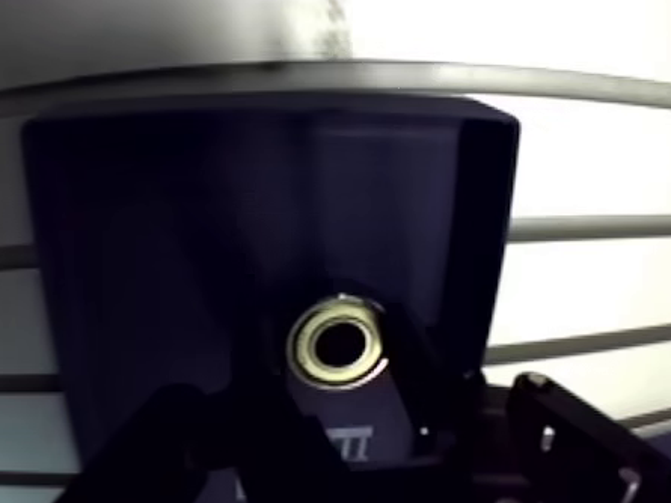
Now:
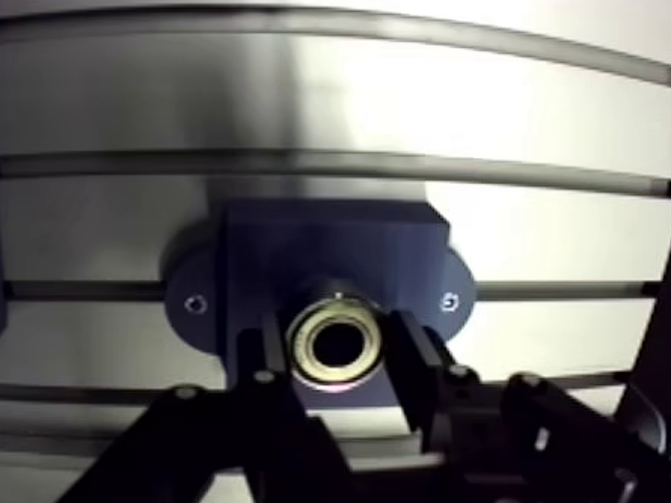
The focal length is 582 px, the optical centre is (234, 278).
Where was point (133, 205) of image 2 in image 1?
hidden
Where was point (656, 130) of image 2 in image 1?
out of view
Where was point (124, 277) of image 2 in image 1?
out of view
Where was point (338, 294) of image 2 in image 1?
moved
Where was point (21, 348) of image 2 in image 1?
out of view
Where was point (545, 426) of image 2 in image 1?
on the gripper
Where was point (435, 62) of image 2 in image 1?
out of view
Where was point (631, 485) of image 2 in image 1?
on the gripper
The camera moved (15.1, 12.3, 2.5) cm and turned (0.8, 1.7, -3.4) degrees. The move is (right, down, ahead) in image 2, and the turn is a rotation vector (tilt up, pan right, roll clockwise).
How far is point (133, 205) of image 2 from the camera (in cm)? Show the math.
Same point in image 1: hidden, so can't triangulate
Depth: about 20.4 cm
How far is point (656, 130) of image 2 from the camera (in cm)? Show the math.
Same point in image 1: out of view, so can't triangulate
Depth: about 19.1 cm
